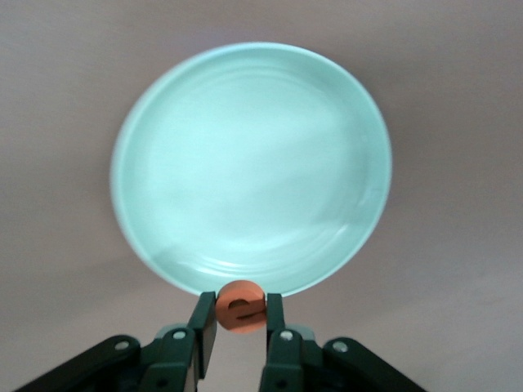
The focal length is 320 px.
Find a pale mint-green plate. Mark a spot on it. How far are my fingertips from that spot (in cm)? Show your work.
Where the fingertips would meet: pixel (242, 312), depth ≈ 16.4 cm
Pale mint-green plate: pixel (251, 167), depth ≈ 24.0 cm
Ahead = object depth − fingertip depth = 24.0 − 16.4 = 7.6 cm
Right of the fingertips ≈ 0.2 cm
Down from the fingertips ≈ -8.2 cm
Total distance = √(ahead² + right² + down²) = √(7.6² + 0.2² + (-8.2)²) = 11.2 cm
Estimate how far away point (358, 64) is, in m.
0.225
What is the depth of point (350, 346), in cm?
10.8
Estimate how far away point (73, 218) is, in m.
0.239
